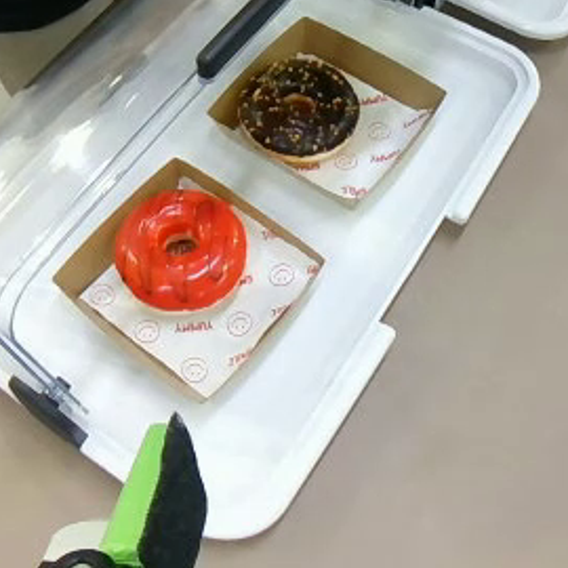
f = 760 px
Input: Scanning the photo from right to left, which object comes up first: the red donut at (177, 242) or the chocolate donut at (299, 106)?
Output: the chocolate donut
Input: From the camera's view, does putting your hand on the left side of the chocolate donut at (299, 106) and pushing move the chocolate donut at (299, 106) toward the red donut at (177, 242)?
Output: no
